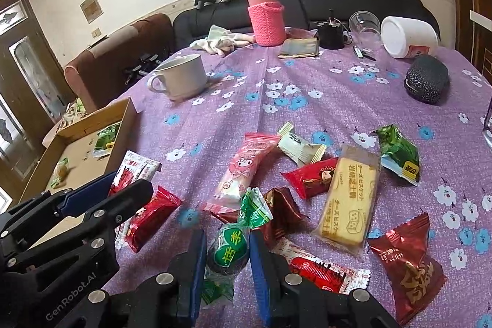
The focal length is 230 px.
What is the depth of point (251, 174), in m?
0.20
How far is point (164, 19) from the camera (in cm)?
150.1
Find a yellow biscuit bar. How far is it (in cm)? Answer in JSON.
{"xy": [350, 195], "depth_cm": 15.1}
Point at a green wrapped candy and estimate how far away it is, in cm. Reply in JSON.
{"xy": [231, 246], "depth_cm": 10.9}
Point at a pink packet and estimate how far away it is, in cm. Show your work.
Location: (244, 169)
Edges: (228, 164), (253, 178)
Apparent size = √((253 − 228)² + (178 − 164)²) = 29 px
True size ≈ 2.7 cm
Distance from the camera = focal length × true size ÷ apparent size = 230 × 2.7 ÷ 29 = 21.4 cm
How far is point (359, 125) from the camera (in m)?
0.22
